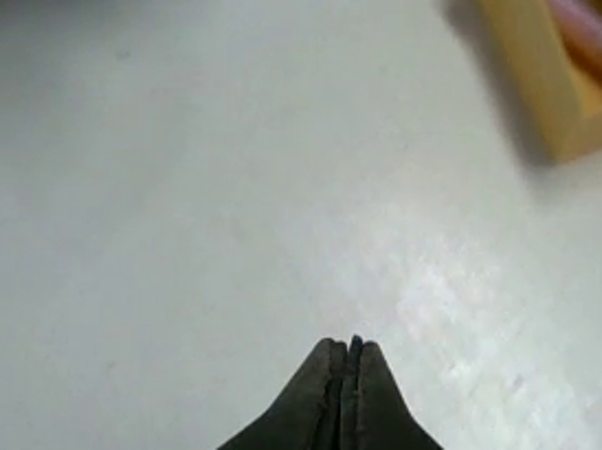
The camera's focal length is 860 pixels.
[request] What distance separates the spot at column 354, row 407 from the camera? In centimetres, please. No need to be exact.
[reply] 11 centimetres
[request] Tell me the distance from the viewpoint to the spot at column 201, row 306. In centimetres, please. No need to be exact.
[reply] 38 centimetres
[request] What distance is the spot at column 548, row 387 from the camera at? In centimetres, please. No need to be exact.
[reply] 36 centimetres
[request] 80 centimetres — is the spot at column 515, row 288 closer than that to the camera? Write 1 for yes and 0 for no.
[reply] 1
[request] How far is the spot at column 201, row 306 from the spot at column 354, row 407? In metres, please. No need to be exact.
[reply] 0.27 metres
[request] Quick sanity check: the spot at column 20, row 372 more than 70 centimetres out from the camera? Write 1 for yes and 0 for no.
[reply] 0
